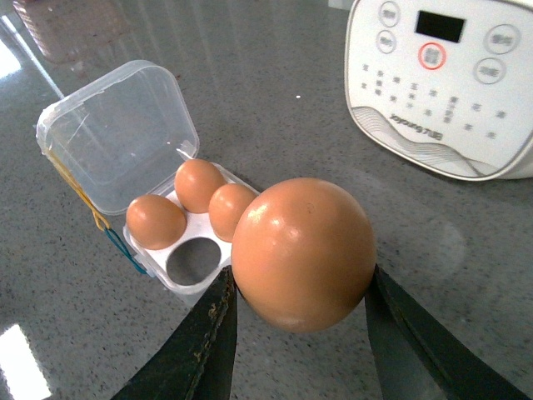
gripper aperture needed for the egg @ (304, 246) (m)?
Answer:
About 0.041m across.
